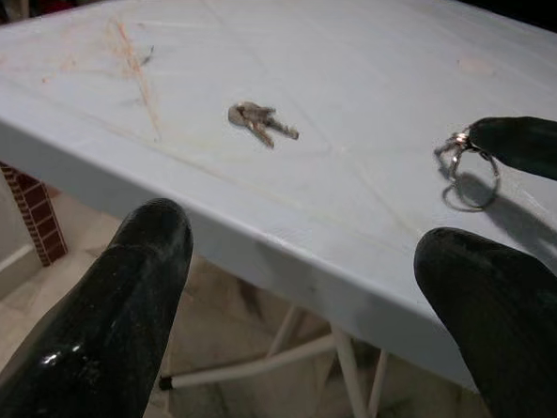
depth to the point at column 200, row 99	28.0 cm
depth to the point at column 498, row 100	38.4 cm
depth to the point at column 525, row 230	22.9 cm
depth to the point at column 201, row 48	34.8 cm
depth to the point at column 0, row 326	85.1 cm
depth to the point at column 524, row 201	25.0 cm
